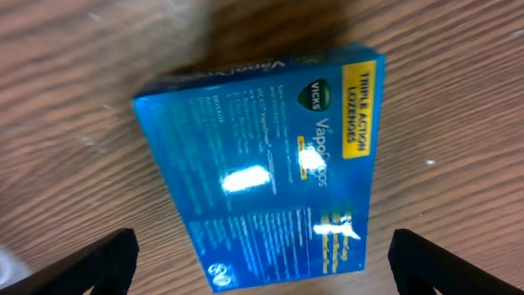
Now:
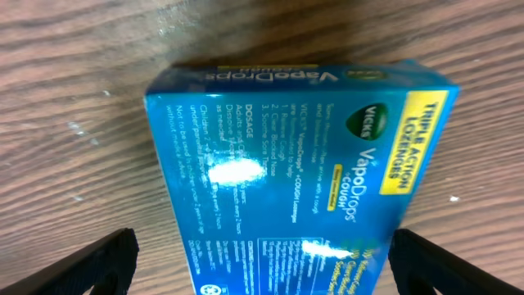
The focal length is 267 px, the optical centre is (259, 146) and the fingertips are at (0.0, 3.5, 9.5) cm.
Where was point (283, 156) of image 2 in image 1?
[252, 135]
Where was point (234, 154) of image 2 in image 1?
[212, 138]
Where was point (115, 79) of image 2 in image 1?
[112, 94]
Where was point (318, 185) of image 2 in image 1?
[287, 157]
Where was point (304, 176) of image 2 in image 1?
[273, 150]
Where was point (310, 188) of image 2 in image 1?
[282, 160]
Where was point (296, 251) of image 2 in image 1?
[284, 221]
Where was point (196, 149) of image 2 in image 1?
[180, 139]
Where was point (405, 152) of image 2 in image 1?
[355, 118]
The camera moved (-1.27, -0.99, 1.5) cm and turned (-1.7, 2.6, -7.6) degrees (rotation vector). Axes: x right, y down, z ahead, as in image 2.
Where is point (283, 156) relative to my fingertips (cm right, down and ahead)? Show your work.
In image 1: (252, 135)
Lens distortion: small
Corrected for the turn = (252, 135) rotated by (1.7, -2.6, 7.6) degrees = (242, 125)
Disparity in x = 242 − 283 = -41 px
Pixels from centre = 242 − 259 = -17 px
Depth = (focal length × move right − pixels from centre × move ahead) / disparity = (267 × (-1.27) − (-17) × 1.5) / (-41) = (-339.09 − (-25.5)) / (-41) = -313.59 / (-41) = 7.6 cm
Right of the camera = (x − centre x) × depth / focal length = (283 − 259) × 7.6 / 267 = 0.7 cm
Down from the camera = (y − centre y) × depth / focal length = (156 − 146) × 7.6 / 267 = 0.3 cm
From the fingertips = (right, down, depth) − fingertips = (0.7, 0.3, 7.6) − (0.0, 3.5, 9.5) = (0.7, -3.2, -1.9) cm
Between the fingers? no
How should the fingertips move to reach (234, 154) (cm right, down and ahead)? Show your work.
In image 1: (212, 138)
Lens distortion: small
Corrected for the turn = (212, 138) rotated by (1.7, -2.6, 7.6) degrees = (201, 123)
Disparity in x = 201 − 234 = -33 px
Pixels from centre = 201 − 259 = -58 px
Depth = (focal length × move right − pixels from centre × move ahead) / disparity = (267 × (-1.27) − (-58) × 1.5) / (-33) = (-339.09 − (-87)) / (-33) = -252.09 / (-33) = 7.6 cm
Right of the camera = (x − centre x) × depth / focal length = (234 − 259) × 7.6 / 267 = -0.7 cm
Down from the camera = (y − centre y) × depth / focal length = (154 − 146) × 7.6 / 267 = 0.2 cm
From the fingertips = (right, down, depth) − fingertips = (-0.7, 0.2, 7.6) − (0.0, 3.5, 9.5) = (-0.7, -3.3, -1.9) cm
Between the fingers? no
